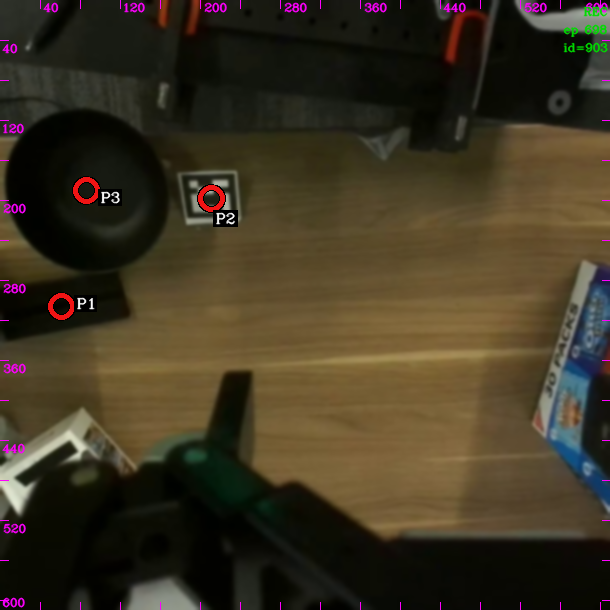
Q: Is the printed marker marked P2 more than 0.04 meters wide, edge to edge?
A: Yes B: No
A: A: Yes
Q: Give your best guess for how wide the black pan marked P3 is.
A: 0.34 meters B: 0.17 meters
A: B: 0.17 meters
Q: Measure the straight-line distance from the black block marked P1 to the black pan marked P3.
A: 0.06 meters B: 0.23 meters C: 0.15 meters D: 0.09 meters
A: C: 0.15 meters
